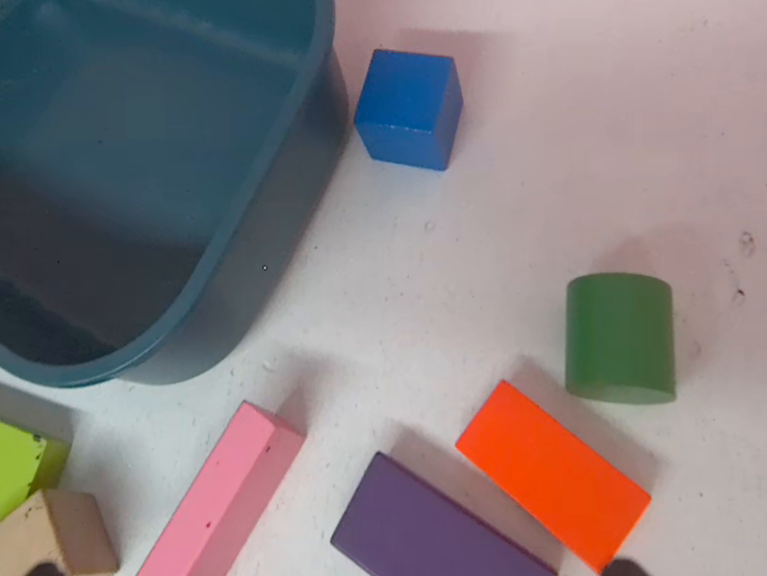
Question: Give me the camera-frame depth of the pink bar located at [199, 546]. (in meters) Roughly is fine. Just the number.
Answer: 0.22

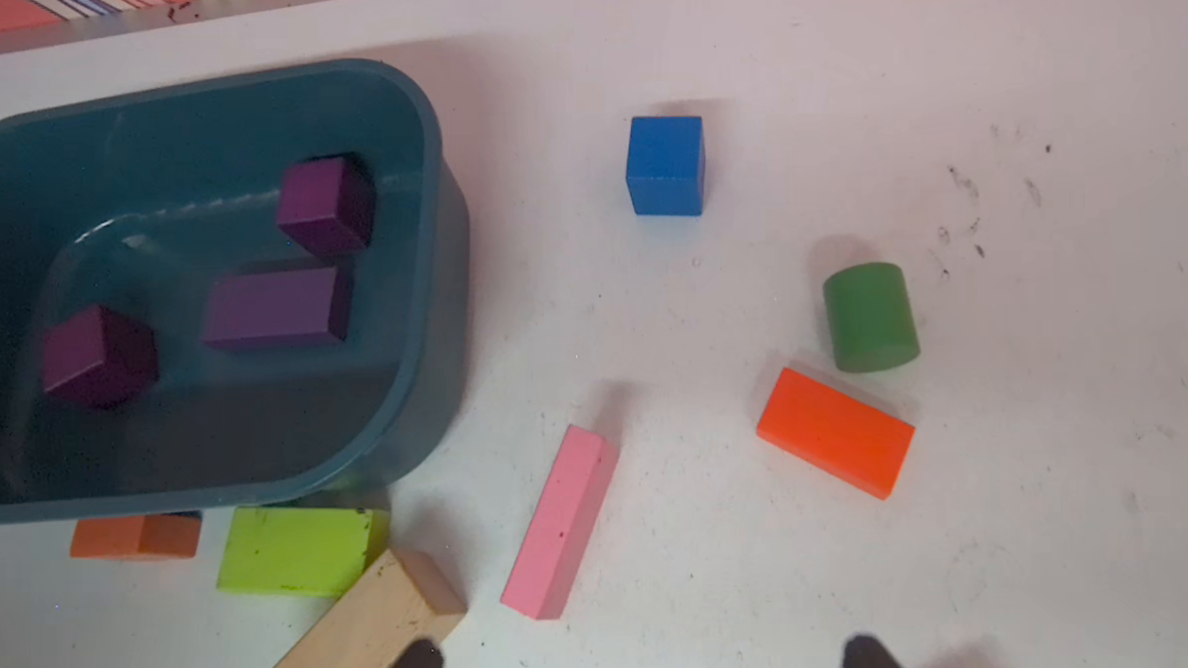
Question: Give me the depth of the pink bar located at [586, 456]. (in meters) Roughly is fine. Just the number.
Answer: 0.24

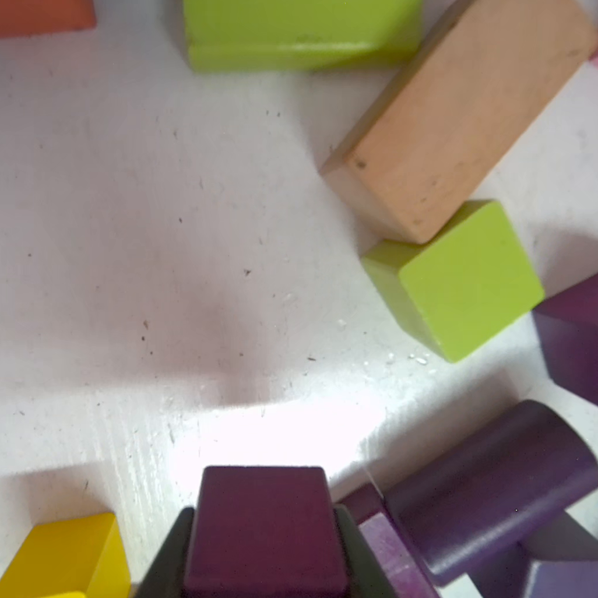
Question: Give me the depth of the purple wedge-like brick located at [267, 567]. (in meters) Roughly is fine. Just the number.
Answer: 0.07

